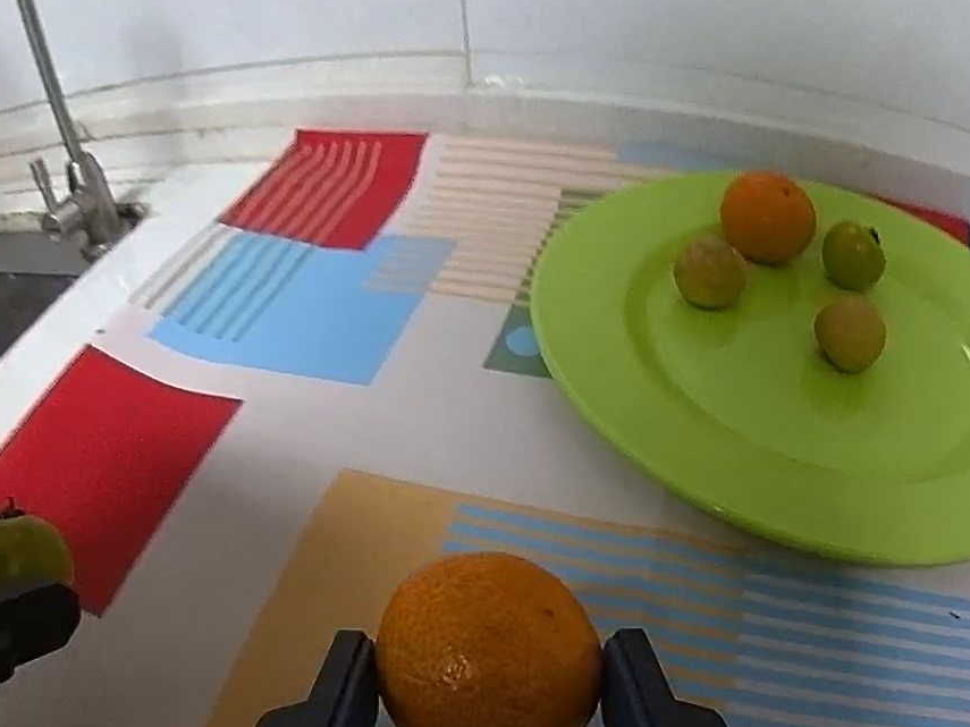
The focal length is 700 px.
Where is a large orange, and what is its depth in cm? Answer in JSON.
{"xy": [488, 650], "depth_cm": 10.4}
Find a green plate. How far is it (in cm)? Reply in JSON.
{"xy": [935, 455], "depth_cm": 19.9}
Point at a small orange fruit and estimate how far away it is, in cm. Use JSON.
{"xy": [765, 214], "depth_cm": 25.3}
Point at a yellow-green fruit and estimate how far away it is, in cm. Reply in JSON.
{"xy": [853, 332], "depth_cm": 21.4}
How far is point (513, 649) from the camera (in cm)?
10.5
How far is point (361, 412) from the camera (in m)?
0.234
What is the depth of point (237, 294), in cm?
28.4
